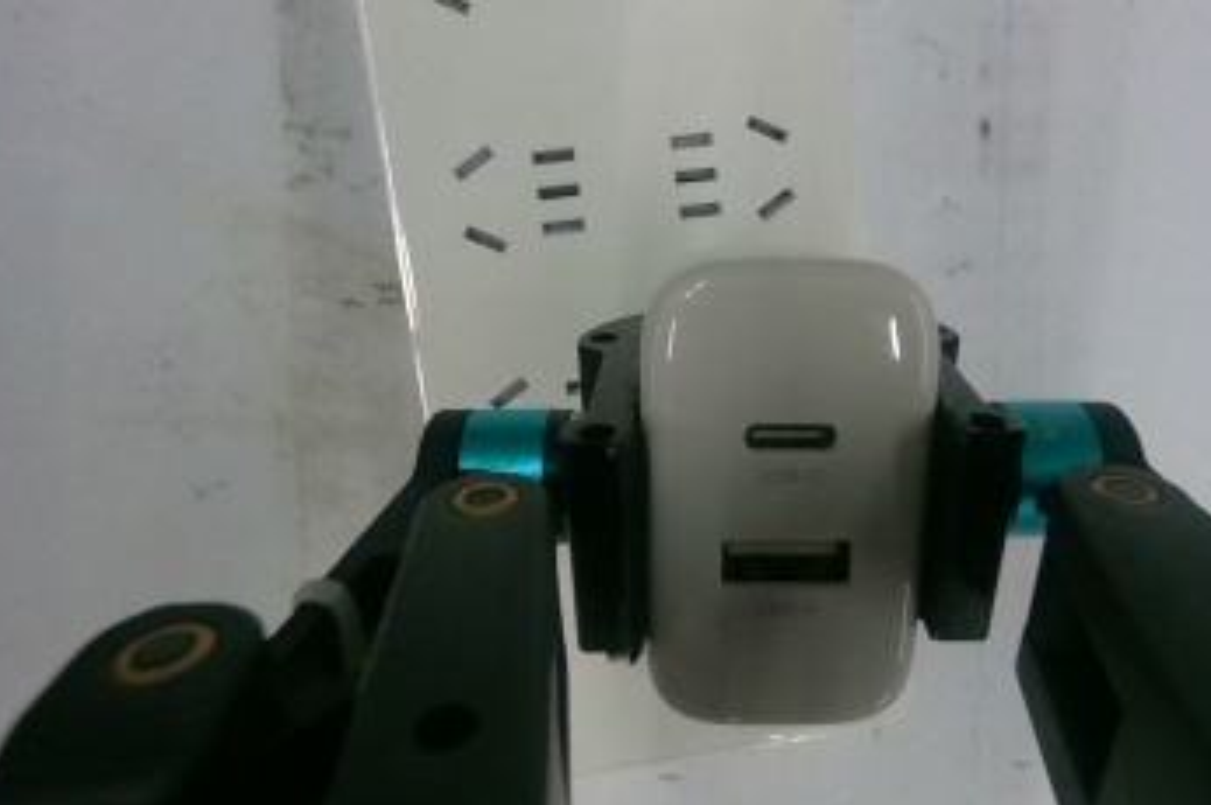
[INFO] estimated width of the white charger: 0.033 meters
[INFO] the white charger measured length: 0.057 meters
